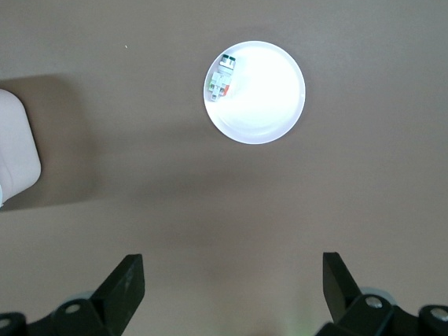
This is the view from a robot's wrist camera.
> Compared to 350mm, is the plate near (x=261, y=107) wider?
no
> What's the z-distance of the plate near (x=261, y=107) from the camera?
570mm
